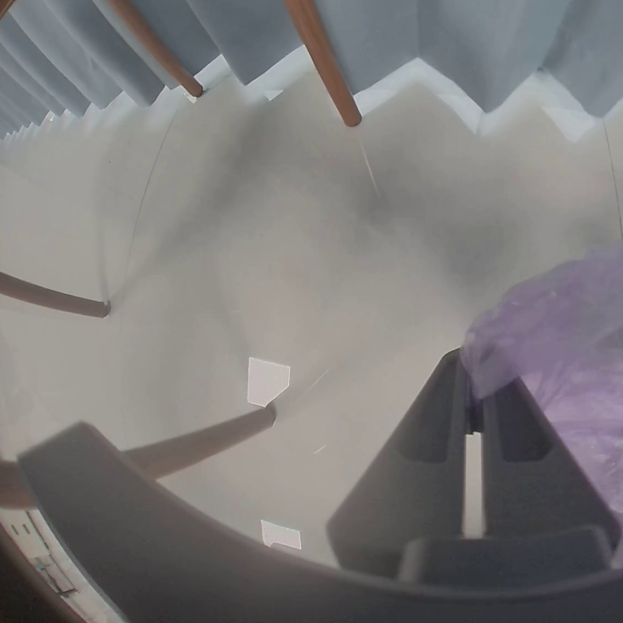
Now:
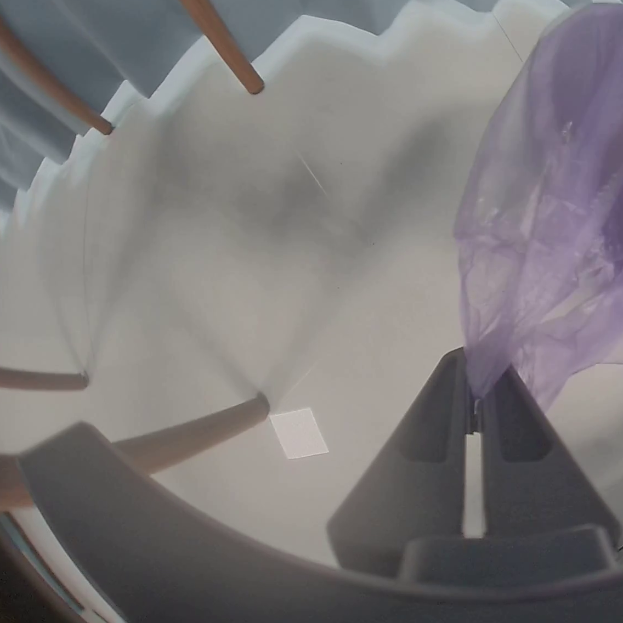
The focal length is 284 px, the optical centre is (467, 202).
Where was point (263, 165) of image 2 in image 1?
[338, 204]
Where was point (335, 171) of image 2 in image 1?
[404, 239]
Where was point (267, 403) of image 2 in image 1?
[275, 413]
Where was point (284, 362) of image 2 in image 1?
[303, 388]
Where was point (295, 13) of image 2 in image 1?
[410, 55]
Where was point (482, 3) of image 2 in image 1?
[597, 108]
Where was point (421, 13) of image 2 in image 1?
[533, 92]
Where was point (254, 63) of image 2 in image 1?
[355, 95]
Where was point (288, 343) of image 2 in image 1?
[312, 374]
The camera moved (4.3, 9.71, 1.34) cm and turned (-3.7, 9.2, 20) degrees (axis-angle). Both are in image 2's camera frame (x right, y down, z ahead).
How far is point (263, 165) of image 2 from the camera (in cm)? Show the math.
Match in image 1: (338, 204)
Lens distortion: too large to triangulate
Depth ≈ 31.5 cm
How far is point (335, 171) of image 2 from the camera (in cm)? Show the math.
Match in image 1: (404, 239)
Lens distortion: too large to triangulate
Depth ≈ 33.0 cm
